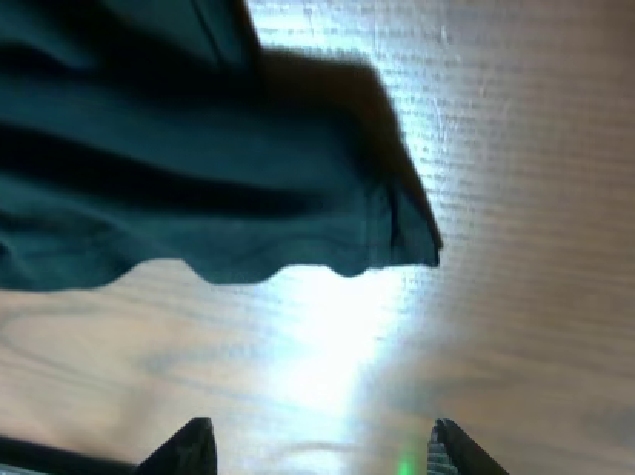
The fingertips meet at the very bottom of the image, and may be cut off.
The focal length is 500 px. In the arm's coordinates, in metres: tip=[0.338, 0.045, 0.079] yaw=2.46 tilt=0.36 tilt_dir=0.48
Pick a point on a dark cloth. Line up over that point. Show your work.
Dark cloth: at (69, 146)
Spot straight below the gripper: (365, 198)
Gap right in the image ≈ -0.100 m
Gap up in the image ≈ 0.008 m
Image right, in the arm's axes = (cos(yaw), sin(yaw)) = (cos(2.46), sin(2.46)) = (-0.777, 0.630)
Image up, in the arm's axes = (-sin(yaw), cos(yaw)) = (-0.630, -0.777)
Move = gap right * image right + gap up * image up = -0.100 * (-0.777, 0.630) + 0.008 * (-0.630, -0.777) = (0.073, -0.069) m
New position = tip + move = (0.338, 0.045) + (0.073, -0.069) = (0.411, -0.024) m
Distance to move = sqrt(0.073^2 + (-0.069)^2) = 0.100 m
Lined up before moving (within 0.02 m)? 0.100 >= 0.02, so no
